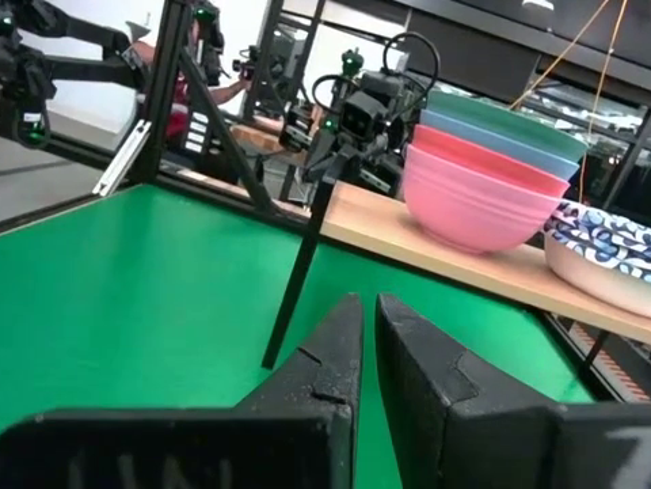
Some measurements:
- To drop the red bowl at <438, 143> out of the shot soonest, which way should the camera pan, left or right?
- left
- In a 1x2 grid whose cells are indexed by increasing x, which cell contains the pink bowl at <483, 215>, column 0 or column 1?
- column 1
